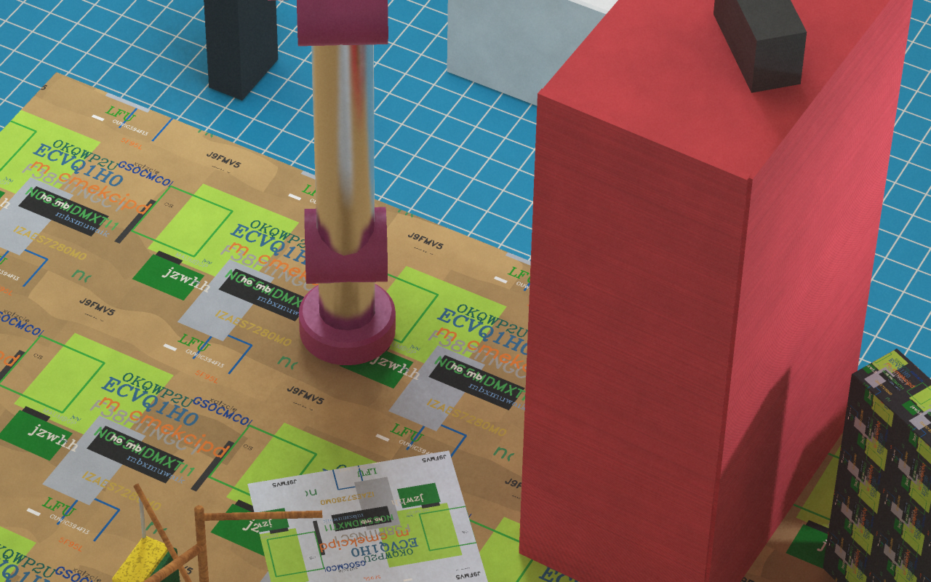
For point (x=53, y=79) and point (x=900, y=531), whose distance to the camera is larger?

Point (x=53, y=79).

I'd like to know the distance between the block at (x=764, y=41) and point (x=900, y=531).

1.9 feet.

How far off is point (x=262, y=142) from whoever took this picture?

16.4 feet.

